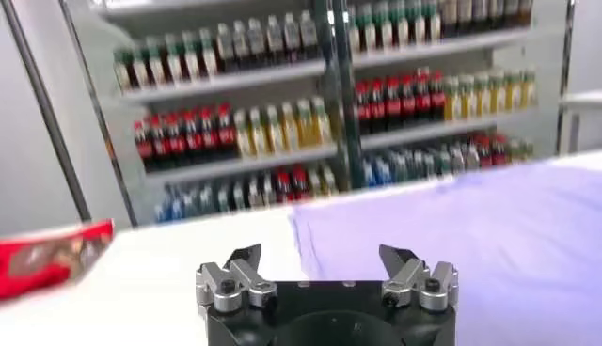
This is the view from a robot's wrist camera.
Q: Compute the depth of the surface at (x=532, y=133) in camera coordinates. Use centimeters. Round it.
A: 150 centimeters.
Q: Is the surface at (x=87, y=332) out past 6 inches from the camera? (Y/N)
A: Y.
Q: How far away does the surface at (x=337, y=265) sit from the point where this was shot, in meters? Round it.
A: 0.36 meters.
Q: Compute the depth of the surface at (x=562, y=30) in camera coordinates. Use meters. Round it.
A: 1.29 meters.
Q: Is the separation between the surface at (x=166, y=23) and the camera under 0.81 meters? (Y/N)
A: N.
